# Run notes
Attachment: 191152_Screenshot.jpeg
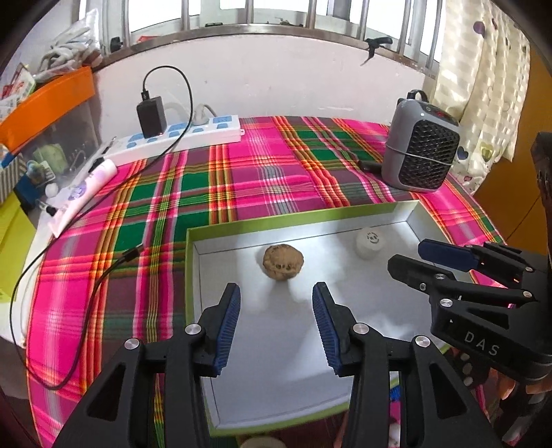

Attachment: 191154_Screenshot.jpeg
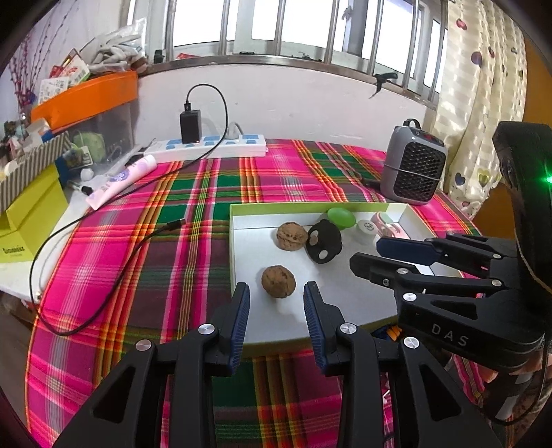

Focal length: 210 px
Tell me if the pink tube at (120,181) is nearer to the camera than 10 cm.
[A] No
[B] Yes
A
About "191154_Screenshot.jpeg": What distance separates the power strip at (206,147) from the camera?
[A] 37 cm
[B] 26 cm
A
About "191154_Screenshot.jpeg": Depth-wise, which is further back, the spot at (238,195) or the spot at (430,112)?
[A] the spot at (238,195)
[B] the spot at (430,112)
B
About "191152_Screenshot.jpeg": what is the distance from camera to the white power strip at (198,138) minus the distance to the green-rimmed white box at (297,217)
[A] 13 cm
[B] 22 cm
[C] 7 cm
A
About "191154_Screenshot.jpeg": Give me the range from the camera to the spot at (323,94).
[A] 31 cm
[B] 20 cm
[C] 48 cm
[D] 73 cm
C
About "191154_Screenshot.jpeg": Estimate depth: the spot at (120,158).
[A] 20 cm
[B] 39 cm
B
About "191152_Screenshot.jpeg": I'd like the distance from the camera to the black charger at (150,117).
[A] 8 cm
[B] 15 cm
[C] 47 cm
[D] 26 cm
D
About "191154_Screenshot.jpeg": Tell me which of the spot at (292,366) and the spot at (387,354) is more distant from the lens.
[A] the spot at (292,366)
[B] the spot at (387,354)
A
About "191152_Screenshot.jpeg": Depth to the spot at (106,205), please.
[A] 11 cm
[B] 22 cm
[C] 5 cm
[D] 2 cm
B
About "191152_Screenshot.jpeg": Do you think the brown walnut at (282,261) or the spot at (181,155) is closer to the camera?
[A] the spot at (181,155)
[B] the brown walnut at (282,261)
B
